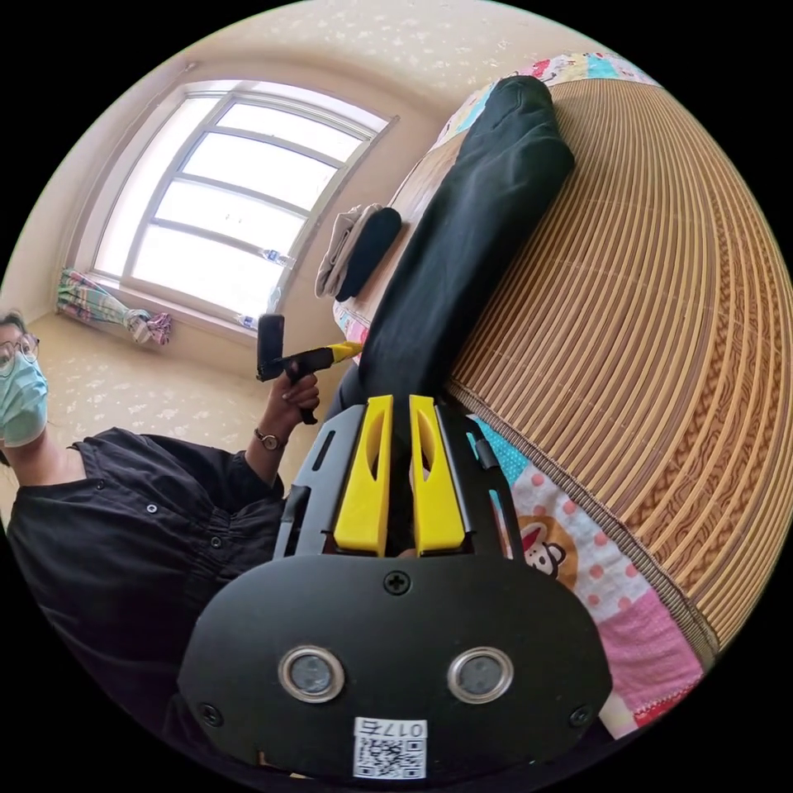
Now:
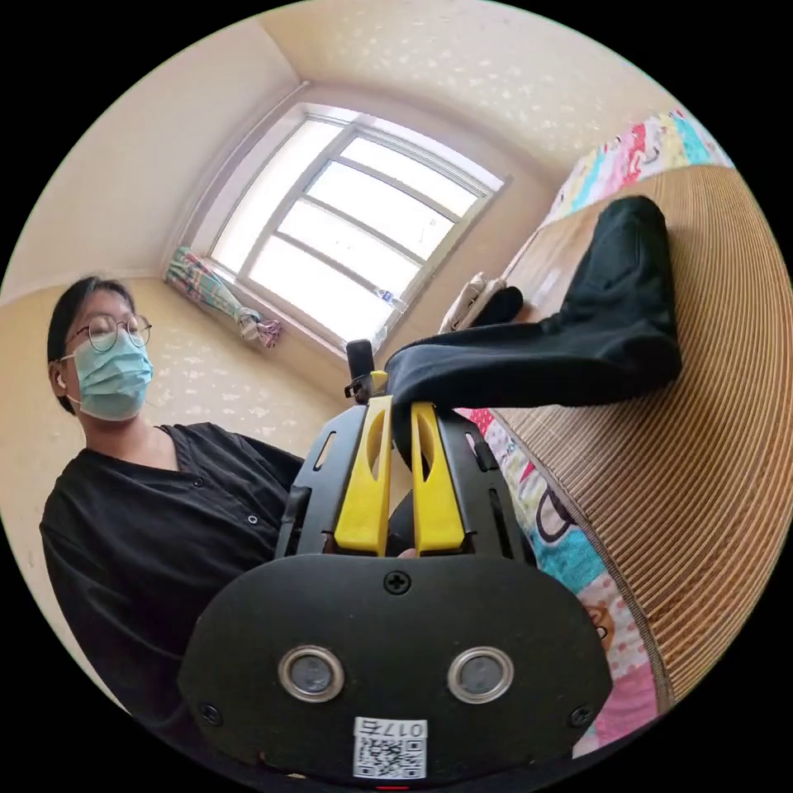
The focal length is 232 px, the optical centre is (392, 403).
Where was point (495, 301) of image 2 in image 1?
[370, 225]
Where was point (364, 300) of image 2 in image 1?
[251, 265]
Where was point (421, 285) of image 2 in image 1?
[308, 236]
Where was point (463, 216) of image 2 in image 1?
[346, 160]
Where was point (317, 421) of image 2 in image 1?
[231, 404]
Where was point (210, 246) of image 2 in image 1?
[92, 258]
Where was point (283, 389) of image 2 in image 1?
[188, 382]
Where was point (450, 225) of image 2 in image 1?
[333, 171]
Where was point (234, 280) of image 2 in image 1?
[118, 285]
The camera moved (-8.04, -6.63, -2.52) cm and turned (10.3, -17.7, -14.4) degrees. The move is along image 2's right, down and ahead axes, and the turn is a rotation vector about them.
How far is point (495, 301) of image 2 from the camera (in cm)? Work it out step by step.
Same point in image 1: (370, 225)
Lens distortion: too large to triangulate
Estimated depth ≈ 60.8 cm
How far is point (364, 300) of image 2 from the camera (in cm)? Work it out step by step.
Same point in image 1: (251, 265)
Lens distortion: too large to triangulate
Estimated depth ≈ 169.9 cm
